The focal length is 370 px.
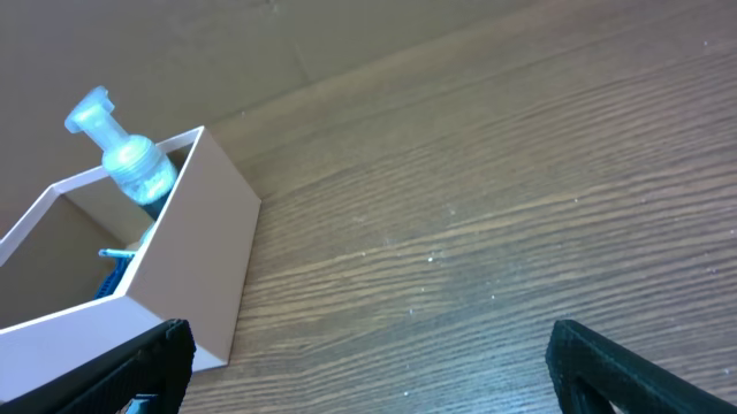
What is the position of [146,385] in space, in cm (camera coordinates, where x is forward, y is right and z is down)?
(7.8, -4.6, 3.8)

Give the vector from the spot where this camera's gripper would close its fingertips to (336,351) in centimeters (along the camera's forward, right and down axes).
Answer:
(16.1, -1.9, 6.5)

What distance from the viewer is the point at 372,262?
300mm

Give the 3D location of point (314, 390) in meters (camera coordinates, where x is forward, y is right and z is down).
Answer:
(0.241, -0.033, 0.120)

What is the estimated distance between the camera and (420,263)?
0.28m

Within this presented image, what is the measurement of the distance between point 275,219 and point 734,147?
374 millimetres

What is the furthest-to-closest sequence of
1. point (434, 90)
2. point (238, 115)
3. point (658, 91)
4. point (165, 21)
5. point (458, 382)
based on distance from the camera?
point (238, 115)
point (165, 21)
point (434, 90)
point (658, 91)
point (458, 382)

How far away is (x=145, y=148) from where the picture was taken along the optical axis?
30.6cm

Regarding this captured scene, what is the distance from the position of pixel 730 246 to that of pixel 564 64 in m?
0.25

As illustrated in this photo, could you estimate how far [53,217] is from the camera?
1.211 ft

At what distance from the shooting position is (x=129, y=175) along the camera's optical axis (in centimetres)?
29.9

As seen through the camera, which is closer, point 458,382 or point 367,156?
point 458,382

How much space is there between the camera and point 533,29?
18.62 inches

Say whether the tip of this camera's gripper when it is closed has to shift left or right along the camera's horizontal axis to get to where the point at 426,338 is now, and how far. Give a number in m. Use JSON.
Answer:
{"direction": "right", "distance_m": 0.040}

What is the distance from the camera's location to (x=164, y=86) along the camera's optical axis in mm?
579

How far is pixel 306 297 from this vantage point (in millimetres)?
298

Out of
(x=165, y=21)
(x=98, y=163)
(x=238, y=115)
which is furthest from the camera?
(x=98, y=163)

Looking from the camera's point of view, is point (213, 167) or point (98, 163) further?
point (98, 163)

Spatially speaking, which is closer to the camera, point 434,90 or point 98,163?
point 434,90

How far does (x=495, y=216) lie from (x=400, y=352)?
12.6cm

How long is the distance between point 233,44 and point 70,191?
0.29 m

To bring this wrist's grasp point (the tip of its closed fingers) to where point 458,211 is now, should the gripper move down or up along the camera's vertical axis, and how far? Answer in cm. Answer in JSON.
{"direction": "up", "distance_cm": 3.0}

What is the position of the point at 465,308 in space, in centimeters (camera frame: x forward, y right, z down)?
(24.5, 6.6, 6.8)

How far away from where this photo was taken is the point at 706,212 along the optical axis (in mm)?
233

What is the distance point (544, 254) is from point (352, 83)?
0.39m

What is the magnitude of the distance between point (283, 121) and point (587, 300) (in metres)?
0.44

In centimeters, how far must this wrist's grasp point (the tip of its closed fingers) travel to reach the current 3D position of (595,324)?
17.8
